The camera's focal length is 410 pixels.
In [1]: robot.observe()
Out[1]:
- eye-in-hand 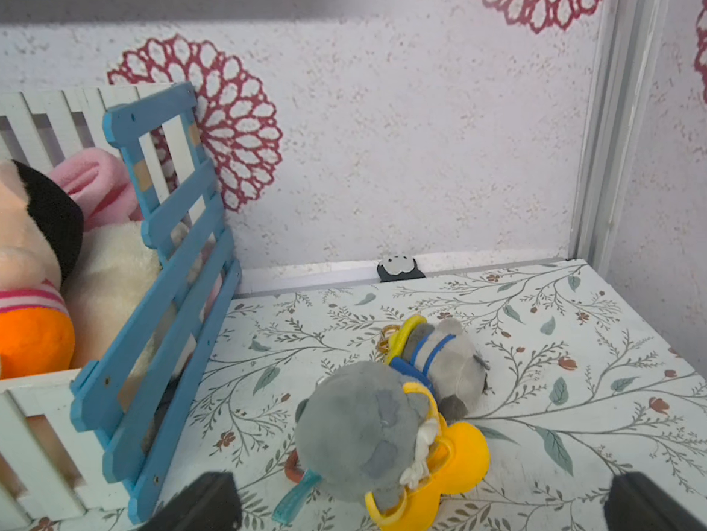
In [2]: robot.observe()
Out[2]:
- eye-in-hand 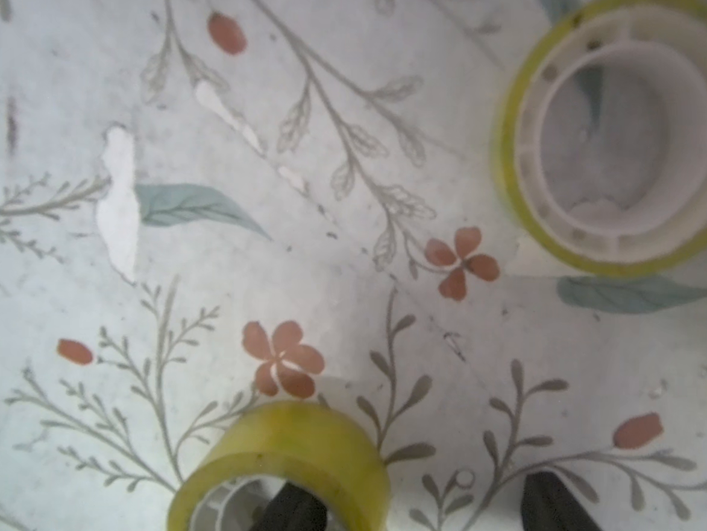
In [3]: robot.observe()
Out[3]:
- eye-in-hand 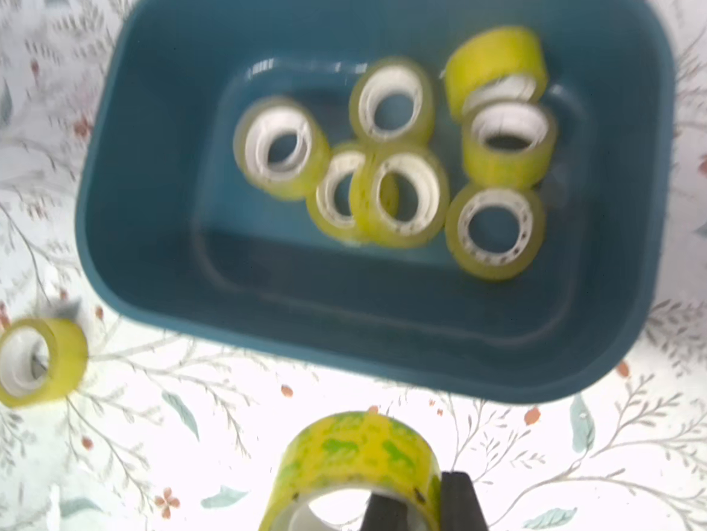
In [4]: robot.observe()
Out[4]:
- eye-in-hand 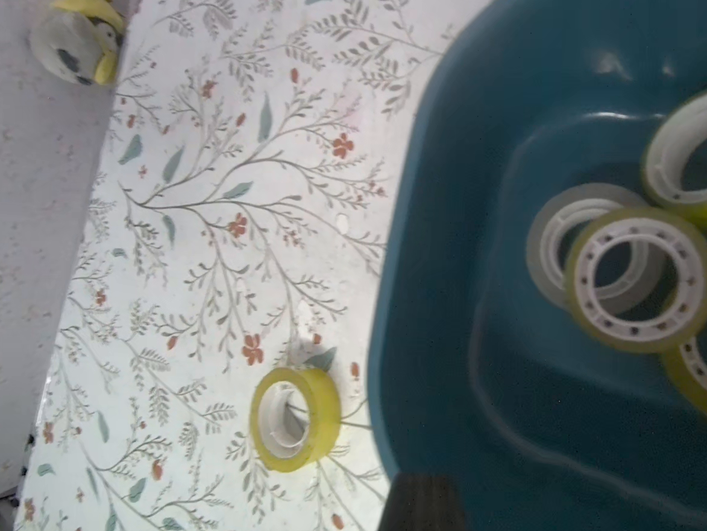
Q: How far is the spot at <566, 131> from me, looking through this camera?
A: Around 6.3 inches
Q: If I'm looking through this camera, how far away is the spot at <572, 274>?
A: Around 4.9 inches
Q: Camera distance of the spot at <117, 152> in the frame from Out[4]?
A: Around 15.2 inches
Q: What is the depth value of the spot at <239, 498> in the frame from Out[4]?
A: Around 10.1 inches
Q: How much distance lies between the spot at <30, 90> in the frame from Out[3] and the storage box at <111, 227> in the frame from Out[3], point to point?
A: Around 7.4 inches
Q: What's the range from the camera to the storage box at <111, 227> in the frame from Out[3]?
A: Around 8.4 inches
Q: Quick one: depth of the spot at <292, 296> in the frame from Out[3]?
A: Around 9.4 inches
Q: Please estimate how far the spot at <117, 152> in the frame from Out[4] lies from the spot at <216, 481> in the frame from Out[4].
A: Around 10.6 inches
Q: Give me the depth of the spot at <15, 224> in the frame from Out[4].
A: Around 18.1 inches
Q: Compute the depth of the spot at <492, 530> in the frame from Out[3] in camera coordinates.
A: Around 7.6 inches
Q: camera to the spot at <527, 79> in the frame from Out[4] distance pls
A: Around 5.8 inches
